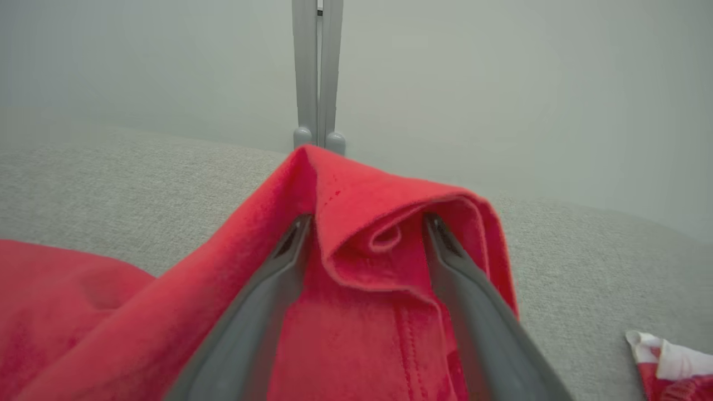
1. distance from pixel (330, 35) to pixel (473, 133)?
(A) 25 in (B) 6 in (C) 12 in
(C)
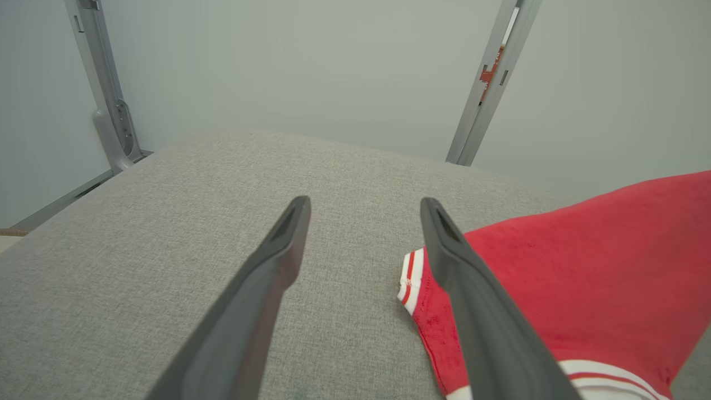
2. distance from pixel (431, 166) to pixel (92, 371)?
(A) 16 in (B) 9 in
(A)
